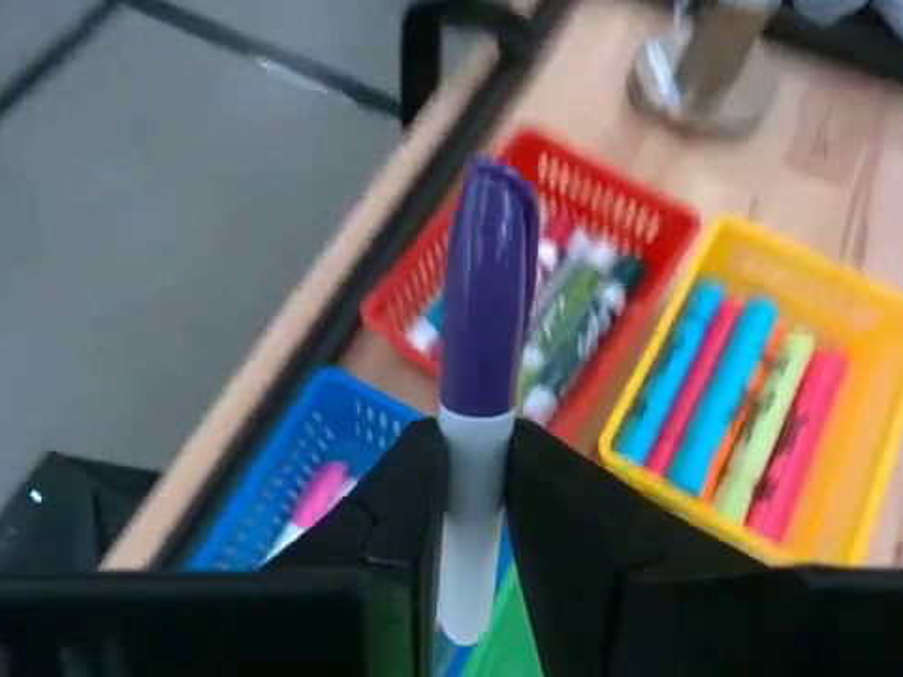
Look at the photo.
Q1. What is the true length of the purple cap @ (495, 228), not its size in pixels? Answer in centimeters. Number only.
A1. 3.9

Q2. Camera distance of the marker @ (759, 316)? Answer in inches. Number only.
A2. 12.4

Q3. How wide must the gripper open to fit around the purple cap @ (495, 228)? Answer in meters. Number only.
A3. 0.014

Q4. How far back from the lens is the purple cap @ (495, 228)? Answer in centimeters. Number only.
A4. 8.8

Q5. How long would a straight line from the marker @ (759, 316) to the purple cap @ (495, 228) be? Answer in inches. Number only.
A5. 11.1

